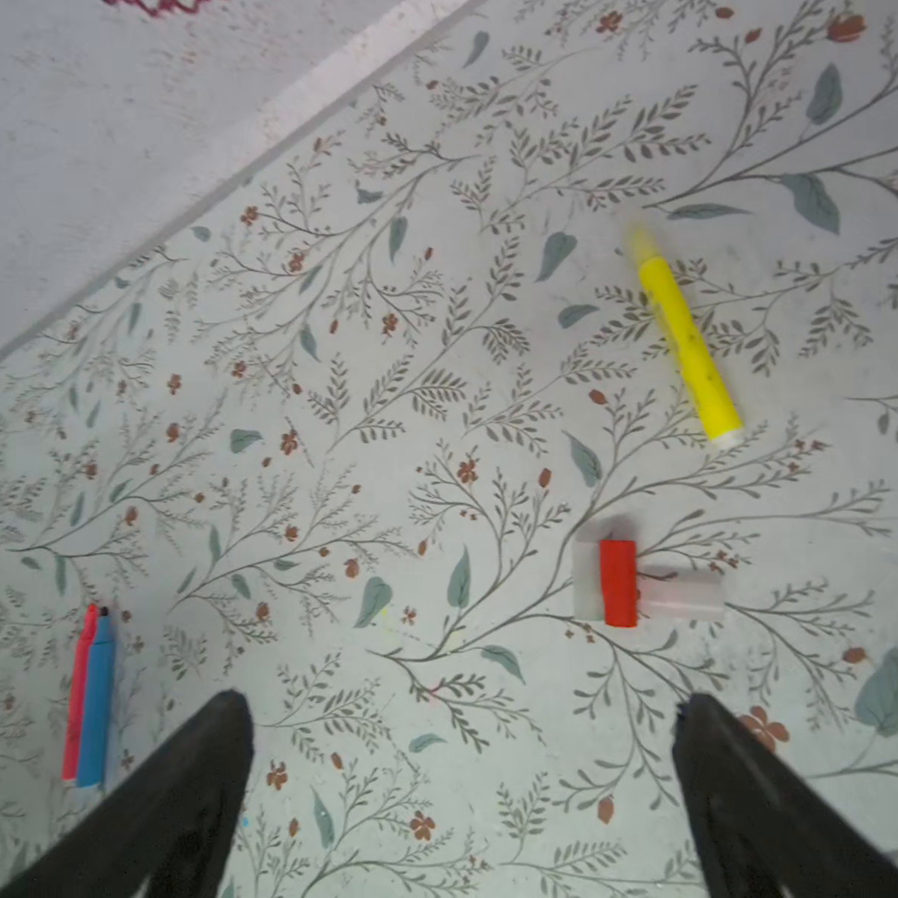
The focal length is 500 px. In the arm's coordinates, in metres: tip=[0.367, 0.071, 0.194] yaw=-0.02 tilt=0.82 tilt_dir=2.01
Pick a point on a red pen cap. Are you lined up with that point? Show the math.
Red pen cap: pixel (619, 582)
Spot straight below the gripper: (613, 630)
Error right in the image ≈ 0.005 m
Error up in the image ≈ 0.021 m
Image right, in the arm's axes = (cos(yaw), sin(yaw)) = (cos(-0.02), sin(-0.02)) = (1.000, -0.020)
Image up, in the arm's axes = (-sin(yaw), cos(yaw)) = (0.020, 1.000)
Move = error right · image right + error up · image up = 0.005 · (1.000, -0.020) + 0.021 · (0.020, 1.000) = (0.005, 0.021) m
Target = tip + move = (0.367, 0.071) + (0.005, 0.021) = (0.372, 0.092) m
Length of the move = √(0.005² + 0.021²) = 0.022 m
Lined up (within 0.02 m)? 0.022 ≥ 0.02, so no
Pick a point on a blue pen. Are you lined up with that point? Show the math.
Blue pen: pixel (99, 700)
Spot straight below the gripper: (613, 630)
Error right in the image ≈ -0.388 m
Error up in the image ≈ -0.061 m
Image right, in the arm's axes = (cos(yaw), sin(yaw)) = (cos(-0.02), sin(-0.02)) = (1.000, -0.020)
Image up, in the arm's axes = (-sin(yaw), cos(yaw)) = (0.020, 1.000)
Move = error right · image right + error up · image up = -0.388 · (1.000, -0.020) + (-0.061) · (0.020, 1.000) = (-0.389, -0.053) m
Target = tip + move = (0.367, 0.071) + (-0.389, -0.053) = (-0.022, 0.018) m
Length of the move = √((-0.389)² + (-0.053)²) = 0.393 m
Lined up (within 0.02 m)? 0.393 ≥ 0.02, so no
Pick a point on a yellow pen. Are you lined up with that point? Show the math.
Yellow pen: pixel (685, 350)
Spot straight below the gripper: (613, 630)
Error right in the image ≈ 0.045 m
Error up in the image ≈ 0.124 m
Image right, in the arm's axes = (cos(yaw), sin(yaw)) = (cos(-0.02), sin(-0.02)) = (1.000, -0.020)
Image up, in the arm's axes = (-sin(yaw), cos(yaw)) = (0.020, 1.000)
Move = error right · image right + error up · image up = 0.045 · (1.000, -0.020) + 0.124 · (0.020, 1.000) = (0.047, 0.123) m
Target = tip + move = (0.367, 0.071) + (0.047, 0.123) = (0.414, 0.194) m
Length of the move = √(0.047² + 0.123²) = 0.132 m
Lined up (within 0.02 m)? 0.132 ≥ 0.02, so no
